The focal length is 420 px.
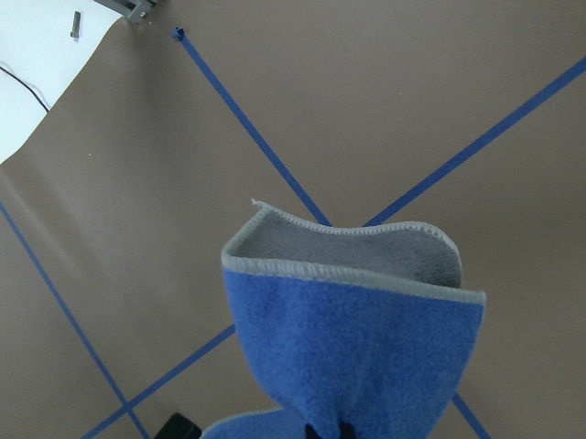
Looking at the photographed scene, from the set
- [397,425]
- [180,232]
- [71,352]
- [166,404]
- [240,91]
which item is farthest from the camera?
[71,352]

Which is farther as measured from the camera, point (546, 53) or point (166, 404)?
point (166, 404)

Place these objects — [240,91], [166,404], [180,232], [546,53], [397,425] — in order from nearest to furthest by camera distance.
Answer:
[397,425] < [546,53] < [240,91] < [180,232] < [166,404]

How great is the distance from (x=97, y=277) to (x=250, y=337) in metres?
0.508

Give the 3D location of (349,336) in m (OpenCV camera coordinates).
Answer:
(0.020, 0.042, 0.152)

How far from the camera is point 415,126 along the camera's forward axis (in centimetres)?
43.0

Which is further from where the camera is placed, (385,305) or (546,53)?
(546,53)

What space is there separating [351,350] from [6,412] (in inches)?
30.91

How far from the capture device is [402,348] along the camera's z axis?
16.0 centimetres

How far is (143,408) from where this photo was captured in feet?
1.941

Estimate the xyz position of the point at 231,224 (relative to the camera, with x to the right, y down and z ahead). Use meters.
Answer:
(-0.076, 0.008, 0.515)

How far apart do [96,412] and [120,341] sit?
128 millimetres

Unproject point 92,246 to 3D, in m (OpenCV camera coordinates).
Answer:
(-0.283, 0.040, 0.595)

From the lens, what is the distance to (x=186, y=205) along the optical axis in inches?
21.03

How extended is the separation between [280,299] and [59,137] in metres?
0.564

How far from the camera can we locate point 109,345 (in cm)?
60.2

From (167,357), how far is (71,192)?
267 millimetres

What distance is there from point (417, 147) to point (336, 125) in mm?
88

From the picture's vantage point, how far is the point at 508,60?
1.297 ft

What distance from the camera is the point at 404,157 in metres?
0.437

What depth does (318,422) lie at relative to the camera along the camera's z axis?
0.483 ft

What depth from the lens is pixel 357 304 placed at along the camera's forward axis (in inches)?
6.06

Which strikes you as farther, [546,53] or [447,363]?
[546,53]
